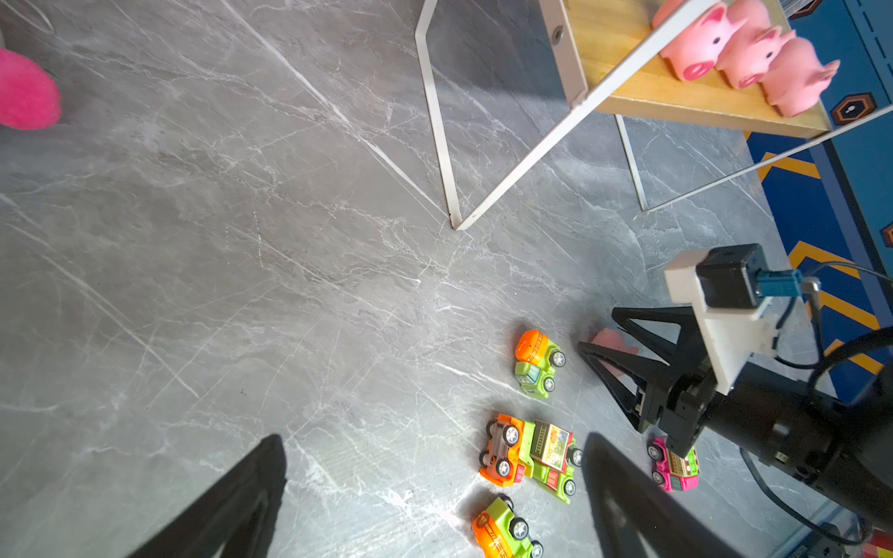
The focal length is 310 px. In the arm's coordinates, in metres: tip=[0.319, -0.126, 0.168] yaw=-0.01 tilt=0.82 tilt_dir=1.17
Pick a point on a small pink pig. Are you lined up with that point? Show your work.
Small pink pig: pixel (795, 80)
Where the gripper would land if lowered vertically: (358, 402)
Error right in the image ~ 0.250 m
Error up in the image ~ 0.197 m
Image right, in the arm's axes = (cos(yaw), sin(yaw)) = (cos(-0.01), sin(-0.01)) = (1.000, -0.010)
Image up, in the arm's axes = (-sin(yaw), cos(yaw)) = (0.010, 1.000)
Move = error right * image right + error up * image up = 0.250 * (1.000, -0.010) + 0.197 * (0.010, 1.000) = (0.252, 0.195) m
New position = tip + move = (0.319, -0.126) + (0.252, 0.195) = (0.571, 0.069) m
Distance to move = sqrt(0.252**2 + 0.195**2) = 0.319 m
Lined up (within 0.02 m)? 0.319 >= 0.02, so no
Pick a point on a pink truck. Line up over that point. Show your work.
Pink truck: pixel (677, 471)
Where the gripper would land if lowered vertically: (358, 402)
Error right in the image ~ 0.304 m
Error up in the image ~ -0.069 m
Image right, in the arm's axes = (cos(yaw), sin(yaw)) = (cos(-0.01), sin(-0.01)) = (1.000, -0.010)
Image up, in the arm's axes = (-sin(yaw), cos(yaw)) = (0.010, 1.000)
Move = error right * image right + error up * image up = 0.304 * (1.000, -0.010) + (-0.069) * (0.010, 1.000) = (0.303, -0.072) m
New position = tip + move = (0.319, -0.126) + (0.303, -0.072) = (0.622, -0.198) m
Distance to move = sqrt(0.303**2 + (-0.072)**2) = 0.311 m
Lined up to begin with (within 0.02 m)? 0.311 >= 0.02, so no
